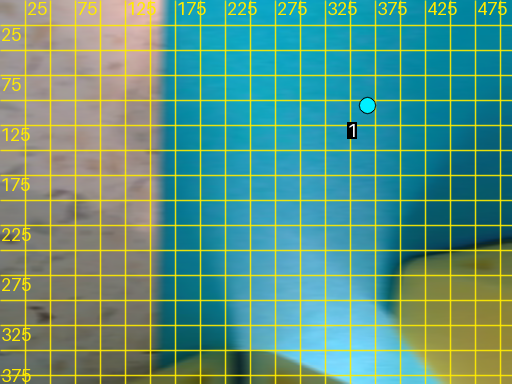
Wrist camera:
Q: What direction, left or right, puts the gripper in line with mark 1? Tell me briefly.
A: Right, judging by the image.
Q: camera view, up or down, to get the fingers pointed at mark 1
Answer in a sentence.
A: Move up in the image.
